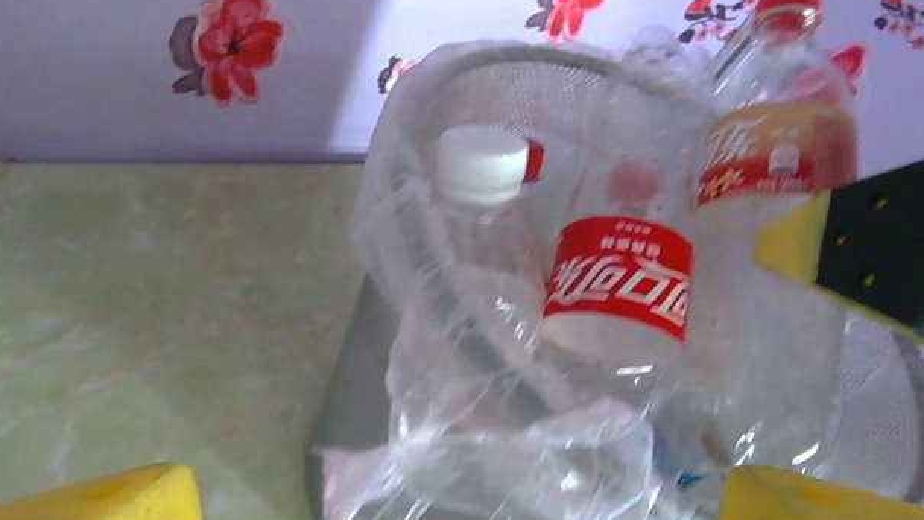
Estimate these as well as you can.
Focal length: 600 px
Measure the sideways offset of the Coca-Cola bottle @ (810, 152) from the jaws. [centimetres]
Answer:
Right: 14.7 centimetres.
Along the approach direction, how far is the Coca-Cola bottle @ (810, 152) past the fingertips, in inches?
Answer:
6.9 inches.
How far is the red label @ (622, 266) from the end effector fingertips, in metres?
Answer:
0.167 metres.
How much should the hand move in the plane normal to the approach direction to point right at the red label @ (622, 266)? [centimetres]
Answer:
Right: 6.6 centimetres / down: 4.5 centimetres.
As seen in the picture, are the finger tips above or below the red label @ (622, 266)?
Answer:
Below.
